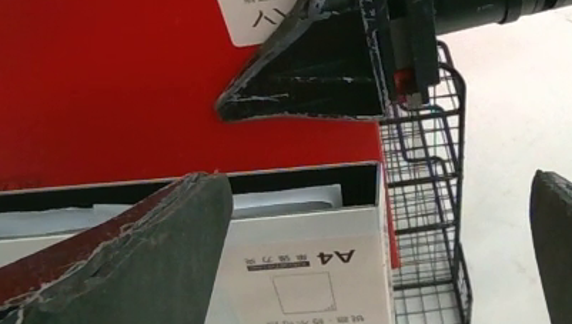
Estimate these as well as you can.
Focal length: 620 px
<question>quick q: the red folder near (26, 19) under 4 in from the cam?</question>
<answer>No.</answer>
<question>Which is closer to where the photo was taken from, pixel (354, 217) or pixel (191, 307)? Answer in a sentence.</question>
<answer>Of pixel (354, 217) and pixel (191, 307), nearest the camera position is pixel (191, 307).</answer>
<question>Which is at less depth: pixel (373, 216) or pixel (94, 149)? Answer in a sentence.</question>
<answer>Between pixel (94, 149) and pixel (373, 216), the nearer to the camera turns out to be pixel (373, 216).</answer>
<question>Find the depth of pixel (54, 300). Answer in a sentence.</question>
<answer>The estimated depth of pixel (54, 300) from the camera is 3.2 in.</answer>
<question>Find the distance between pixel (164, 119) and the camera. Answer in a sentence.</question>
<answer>Pixel (164, 119) sits 12.1 in from the camera.</answer>
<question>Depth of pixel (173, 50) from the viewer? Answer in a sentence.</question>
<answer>In this image, the depth of pixel (173, 50) is roughly 10.8 in.</answer>
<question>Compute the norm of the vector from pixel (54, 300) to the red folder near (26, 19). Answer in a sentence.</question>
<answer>The actual distance between pixel (54, 300) and the red folder near (26, 19) is close to 8.2 in.</answer>
